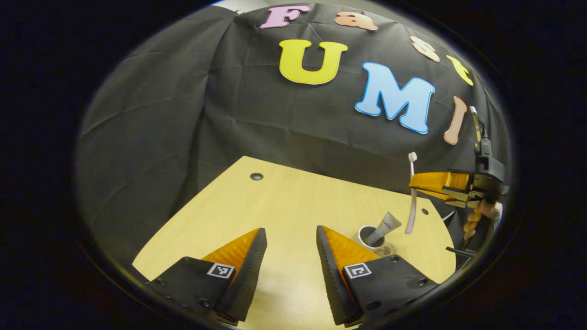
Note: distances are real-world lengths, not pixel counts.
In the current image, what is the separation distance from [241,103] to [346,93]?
1.859 ft

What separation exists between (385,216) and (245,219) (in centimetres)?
39.0

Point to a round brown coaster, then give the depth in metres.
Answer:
(387, 250), 0.326 metres

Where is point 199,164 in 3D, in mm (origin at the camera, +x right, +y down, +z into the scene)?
(-700, -17, 914)

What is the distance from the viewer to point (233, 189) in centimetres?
50.6

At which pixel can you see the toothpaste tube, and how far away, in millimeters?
[384,227], 277 millimeters

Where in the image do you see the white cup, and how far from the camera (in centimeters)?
(368, 236), 31.9 centimeters

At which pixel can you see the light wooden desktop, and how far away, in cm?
[284, 201], 50.2 cm

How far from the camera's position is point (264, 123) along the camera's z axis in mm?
754

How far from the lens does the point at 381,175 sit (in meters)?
0.684

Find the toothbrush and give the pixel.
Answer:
(412, 197)

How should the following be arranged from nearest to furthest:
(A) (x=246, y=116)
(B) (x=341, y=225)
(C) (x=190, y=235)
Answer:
(C) (x=190, y=235)
(B) (x=341, y=225)
(A) (x=246, y=116)

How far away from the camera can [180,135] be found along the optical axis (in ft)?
2.145

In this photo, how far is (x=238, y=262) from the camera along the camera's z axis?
0.076m

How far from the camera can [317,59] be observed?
53.4 cm

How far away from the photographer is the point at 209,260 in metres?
0.071

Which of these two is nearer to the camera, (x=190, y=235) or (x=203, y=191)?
(x=190, y=235)

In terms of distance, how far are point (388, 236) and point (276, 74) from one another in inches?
38.50

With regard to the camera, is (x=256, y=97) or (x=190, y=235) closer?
(x=190, y=235)

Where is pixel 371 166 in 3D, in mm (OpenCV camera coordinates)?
(408, -1, 685)

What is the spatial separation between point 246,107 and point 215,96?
0.250m

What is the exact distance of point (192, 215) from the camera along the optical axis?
13.62 inches
